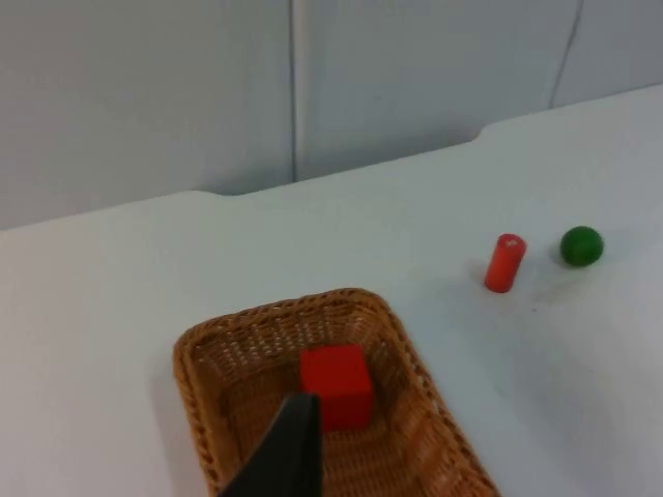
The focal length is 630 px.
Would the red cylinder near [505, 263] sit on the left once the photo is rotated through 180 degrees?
yes

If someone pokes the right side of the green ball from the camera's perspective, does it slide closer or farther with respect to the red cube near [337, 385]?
closer

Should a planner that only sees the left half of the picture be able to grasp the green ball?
no

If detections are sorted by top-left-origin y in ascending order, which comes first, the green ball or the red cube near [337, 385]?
the green ball

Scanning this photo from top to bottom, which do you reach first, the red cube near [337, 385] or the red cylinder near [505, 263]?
the red cylinder

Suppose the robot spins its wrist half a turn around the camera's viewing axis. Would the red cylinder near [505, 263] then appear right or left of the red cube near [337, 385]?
left

